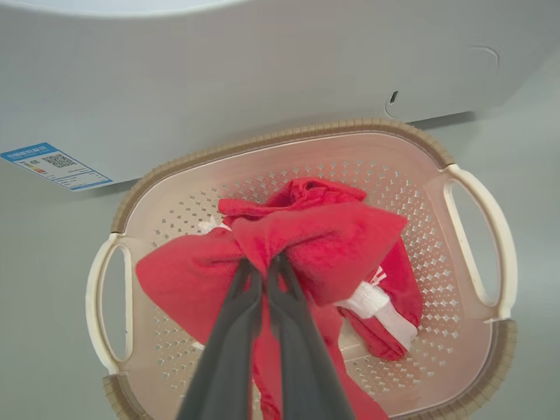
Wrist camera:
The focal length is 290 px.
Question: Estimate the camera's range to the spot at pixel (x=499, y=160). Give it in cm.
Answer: 36.5 cm

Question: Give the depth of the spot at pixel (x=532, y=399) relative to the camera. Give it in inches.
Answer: 11.4 in

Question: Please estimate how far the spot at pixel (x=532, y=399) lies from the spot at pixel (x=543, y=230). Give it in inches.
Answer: 7.1 in

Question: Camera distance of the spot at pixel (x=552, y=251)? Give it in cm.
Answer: 33.5 cm

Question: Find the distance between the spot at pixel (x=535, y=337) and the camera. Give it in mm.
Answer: 307 mm

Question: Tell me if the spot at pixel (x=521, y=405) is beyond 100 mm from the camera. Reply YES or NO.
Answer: YES

